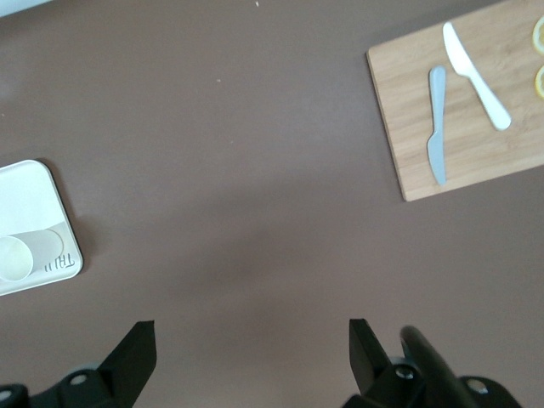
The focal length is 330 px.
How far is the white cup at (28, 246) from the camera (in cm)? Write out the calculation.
Real span ≈ 7.0 cm
Endpoints: (26, 232), (33, 271)
Span in pixels = √((33 − 26)² + (271 − 232)²) = 40 px
Depth = focal length × real span / span in pixels = 330 × 7.0 / 40 = 57.8 cm
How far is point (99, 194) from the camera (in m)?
0.573
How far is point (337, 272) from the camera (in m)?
0.558
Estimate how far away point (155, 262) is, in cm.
58.6
